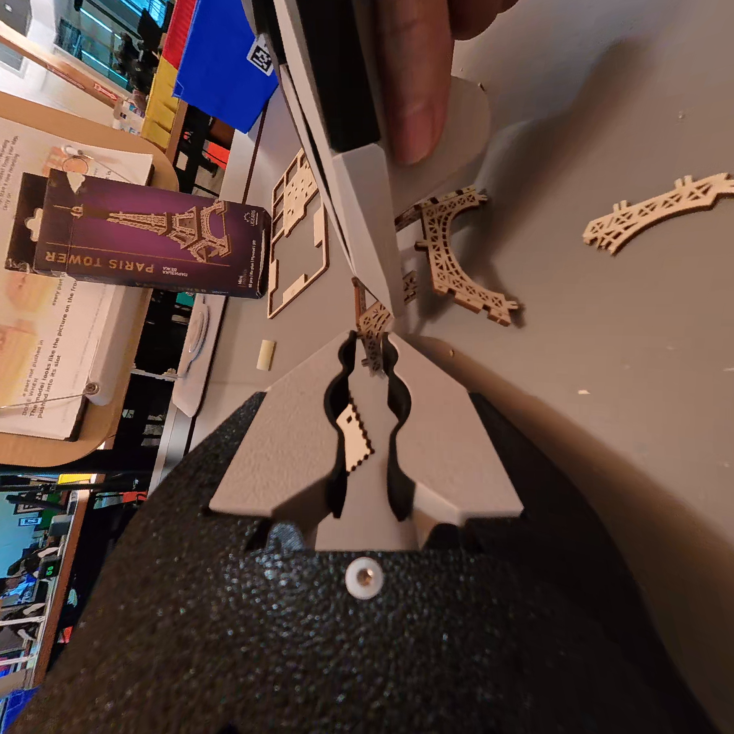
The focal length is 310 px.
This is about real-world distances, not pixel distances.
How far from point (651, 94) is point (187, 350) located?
0.523 metres

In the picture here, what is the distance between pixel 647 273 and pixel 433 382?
68 millimetres

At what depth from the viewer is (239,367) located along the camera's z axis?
1.032 ft

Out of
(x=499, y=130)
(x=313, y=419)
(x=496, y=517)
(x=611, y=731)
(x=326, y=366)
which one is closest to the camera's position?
(x=611, y=731)

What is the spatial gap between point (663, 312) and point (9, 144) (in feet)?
1.668

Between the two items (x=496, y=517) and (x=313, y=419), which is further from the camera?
(x=313, y=419)

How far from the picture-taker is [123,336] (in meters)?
0.296

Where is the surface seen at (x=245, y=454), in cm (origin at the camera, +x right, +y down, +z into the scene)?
(-3.0, 2.2, 7.6)

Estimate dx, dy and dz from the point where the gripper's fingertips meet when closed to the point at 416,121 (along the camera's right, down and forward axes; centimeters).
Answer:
(1.4, -5.7, -6.4)

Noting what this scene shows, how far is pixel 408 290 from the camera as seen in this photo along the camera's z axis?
134 mm

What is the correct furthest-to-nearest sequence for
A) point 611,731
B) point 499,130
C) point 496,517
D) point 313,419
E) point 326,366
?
point 499,130
point 326,366
point 313,419
point 496,517
point 611,731

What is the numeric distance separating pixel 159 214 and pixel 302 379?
11.45 inches

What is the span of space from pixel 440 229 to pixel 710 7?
0.093 metres

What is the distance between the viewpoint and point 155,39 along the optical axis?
11.114 feet

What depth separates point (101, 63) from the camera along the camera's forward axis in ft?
15.772

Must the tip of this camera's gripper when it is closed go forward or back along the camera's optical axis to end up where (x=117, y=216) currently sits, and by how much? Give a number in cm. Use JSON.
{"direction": "forward", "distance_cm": 12.5}

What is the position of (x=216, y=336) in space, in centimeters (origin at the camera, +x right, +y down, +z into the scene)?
(-19.2, -3.8, 39.5)

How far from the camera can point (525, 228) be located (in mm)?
119

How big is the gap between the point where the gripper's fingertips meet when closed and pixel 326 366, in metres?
0.049

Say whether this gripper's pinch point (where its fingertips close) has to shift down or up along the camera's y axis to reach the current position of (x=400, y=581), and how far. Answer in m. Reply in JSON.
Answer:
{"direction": "down", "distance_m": 0.049}

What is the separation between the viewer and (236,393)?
1.002 ft

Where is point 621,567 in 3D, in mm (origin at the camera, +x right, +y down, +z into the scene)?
(46, 36, 55)

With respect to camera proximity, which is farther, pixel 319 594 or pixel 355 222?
pixel 355 222

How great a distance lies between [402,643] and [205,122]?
7.106 feet

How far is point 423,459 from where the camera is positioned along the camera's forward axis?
0.246ft

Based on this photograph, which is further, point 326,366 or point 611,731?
point 326,366

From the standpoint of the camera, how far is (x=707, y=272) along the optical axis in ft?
0.261
